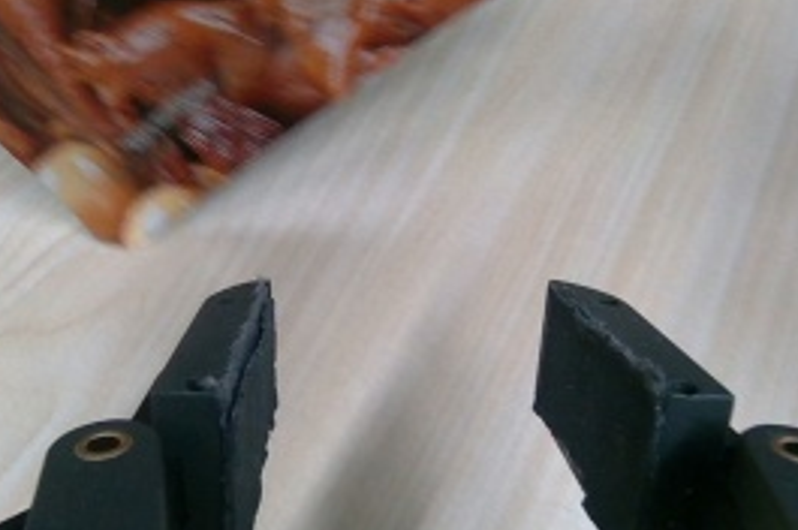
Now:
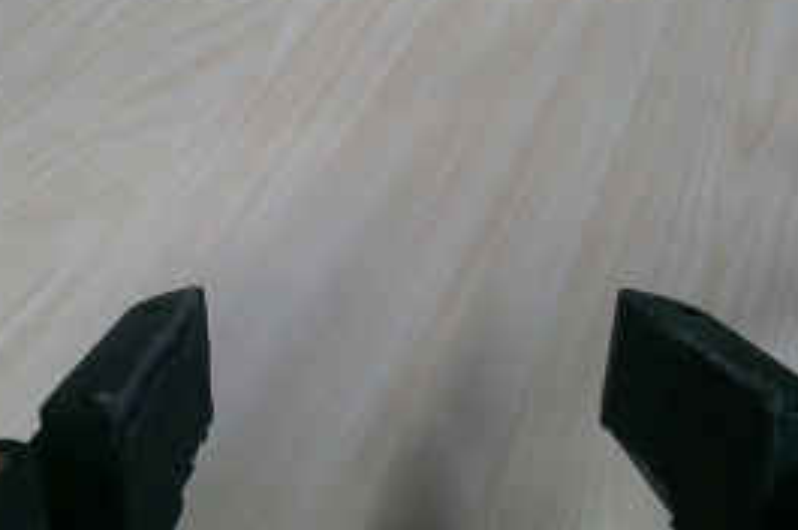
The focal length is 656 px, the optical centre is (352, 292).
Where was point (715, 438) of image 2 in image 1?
on the gripper
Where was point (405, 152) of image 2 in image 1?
[479, 246]
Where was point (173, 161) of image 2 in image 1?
[195, 252]
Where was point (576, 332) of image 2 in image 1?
hidden
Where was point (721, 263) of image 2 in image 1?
out of view
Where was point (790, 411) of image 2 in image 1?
on the gripper
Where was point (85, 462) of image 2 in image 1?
on the gripper
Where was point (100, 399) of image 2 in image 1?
on the gripper
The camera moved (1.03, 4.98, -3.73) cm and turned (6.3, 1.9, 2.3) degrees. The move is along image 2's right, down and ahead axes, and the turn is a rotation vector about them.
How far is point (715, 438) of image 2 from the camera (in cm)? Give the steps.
Same point in image 1: it moves with the camera, so can't triangulate
Depth by eye ≈ 7.8 cm
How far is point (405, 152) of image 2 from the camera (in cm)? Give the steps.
Same point in image 1: (479, 246)
Lens distortion: small
Corrected for the turn = (479, 246) rotated by (-6.3, -1.9, -2.3) degrees = (456, 314)
Shift in y = 314 − 152 = 162 px
Pixels from centre = 314 − 292 = 22 px
Depth = (focal length × move down − pixels from centre × move ahead) ÷ shift = (656 × 4.98 − 22 × (-3.73)) ÷ 162 = (3266.88 − (-82.06)) ÷ 162 = 3348.94 ÷ 162 = 20.7 cm
